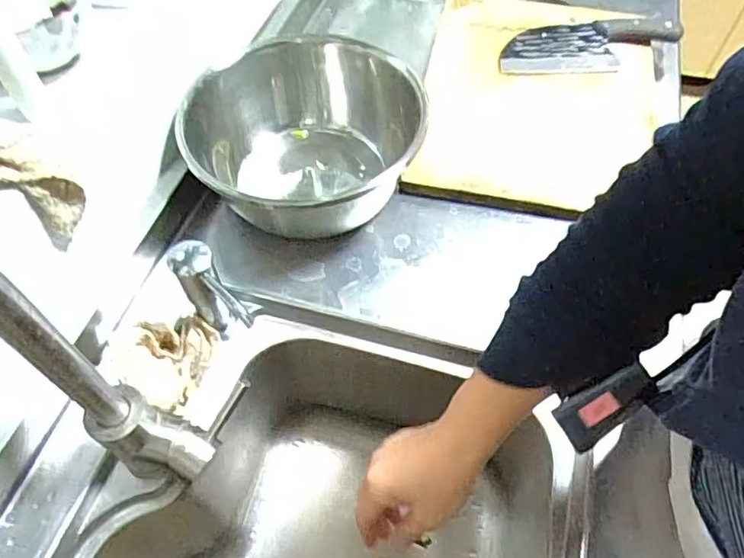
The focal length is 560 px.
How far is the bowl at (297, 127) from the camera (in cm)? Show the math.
Opposite edges: (174, 133), (425, 133)
True size ≈ 27.4 cm
Apparent size = 425 − 174 = 251 px
Distance = focal length × true size / apparent size = 560 × 27.4 / 251 = 61.1 cm
